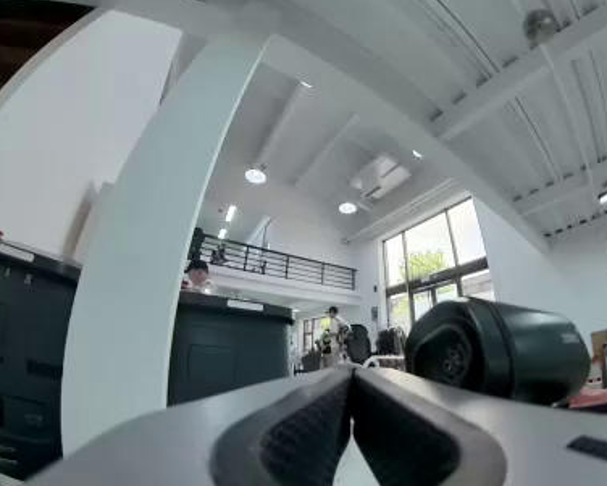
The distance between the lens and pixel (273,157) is 6.03 metres.
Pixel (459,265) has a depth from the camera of 4.84 metres.
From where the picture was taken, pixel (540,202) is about 2.12 metres away.
